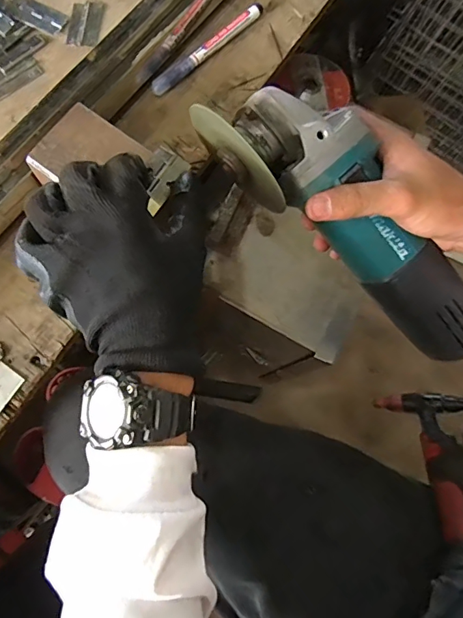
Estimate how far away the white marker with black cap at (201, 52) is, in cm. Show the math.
Edge pixels: (152, 93), (260, 4)
Physical size: about 13.3 cm
Size in the image = sqrt((260 - 152)^2 + (93 - 4)^2) = 140 px
Focal length: about 460 px
Distance from the camera = focal length * physical size / size in the image = 460 * 13.3 / 140 = 43.7 cm
